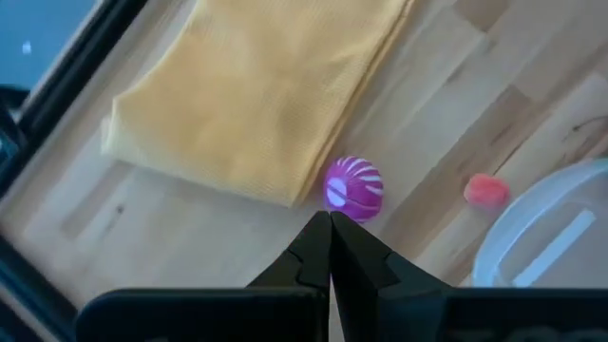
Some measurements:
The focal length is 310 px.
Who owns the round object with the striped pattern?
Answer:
The photo can't show who owns it, so I can't tell.
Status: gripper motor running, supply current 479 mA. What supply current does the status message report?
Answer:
479 mA
What depth does the camera see the magenta ball at (353, 186) at? Reply in plain English.
Answer:
Somewhere near 24.4 cm.
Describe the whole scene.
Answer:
A folded yellow cloth lies on a light wooden surface, with a purple and white ball beside its corner. To the right are a small pink round object and part of a translucent container. Dark gripper parts show at the bottom edge.
how far away is the spot at pixel (402, 315) from the magenta ball at (353, 186)
Reply in plain English.
Answer:
About 19.7 cm.
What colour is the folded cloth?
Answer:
The folded cloth is pale yellow.
